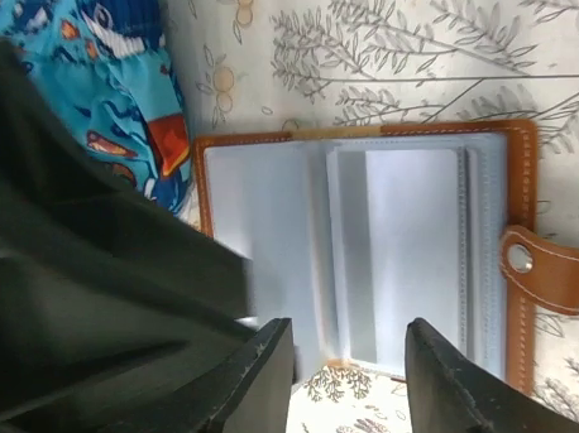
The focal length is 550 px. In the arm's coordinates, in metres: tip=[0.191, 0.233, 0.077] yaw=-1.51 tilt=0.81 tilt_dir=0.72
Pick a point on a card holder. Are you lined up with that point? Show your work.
Card holder: pixel (377, 216)
Going straight down, the gripper lands at: (440, 276)
Error right in the picture ≈ -0.028 m
Error up in the picture ≈ 0.020 m
Picture right, in the arm's axes = (cos(yaw), sin(yaw)) = (cos(-1.51), sin(-1.51)) = (0.061, -0.998)
Picture up, in the arm's axes = (-sin(yaw), cos(yaw)) = (0.998, 0.061)
Move = error right × picture right + error up × picture up = -0.028 × (0.061, -0.998) + 0.020 × (0.998, 0.061) = (0.018, 0.029) m
Goal = tip + move = (0.191, 0.233) + (0.018, 0.029) = (0.209, 0.262) m
Distance to move = √(0.018² + 0.029²) = 0.034 m
Lined up (within 0.02 m)? 0.034 ≥ 0.02, so no
